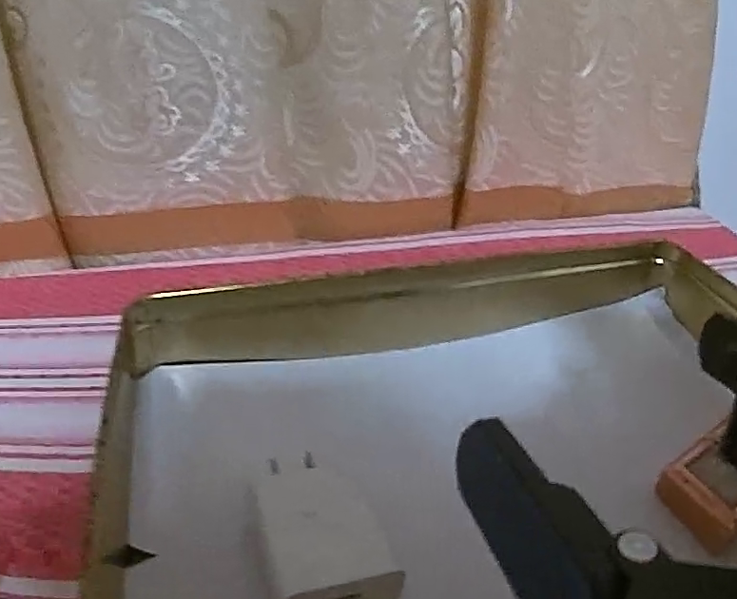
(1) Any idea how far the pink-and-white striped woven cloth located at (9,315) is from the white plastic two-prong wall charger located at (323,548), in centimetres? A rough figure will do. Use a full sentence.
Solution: A string stretched from the pink-and-white striped woven cloth located at (9,315) to the white plastic two-prong wall charger located at (323,548) would measure 25 cm.
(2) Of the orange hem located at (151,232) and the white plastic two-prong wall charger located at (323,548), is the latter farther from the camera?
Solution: no
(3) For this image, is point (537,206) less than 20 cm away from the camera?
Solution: no
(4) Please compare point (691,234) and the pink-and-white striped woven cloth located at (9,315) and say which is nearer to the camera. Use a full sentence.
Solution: Comparing point (691,234) with the pink-and-white striped woven cloth located at (9,315), the nearer to the camera is the pink-and-white striped woven cloth located at (9,315).
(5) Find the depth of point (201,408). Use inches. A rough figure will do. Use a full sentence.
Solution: The distance from the camera to point (201,408) is 9 in.
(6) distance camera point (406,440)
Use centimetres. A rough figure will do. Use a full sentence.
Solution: Looking through the camera, point (406,440) is about 23 cm away.
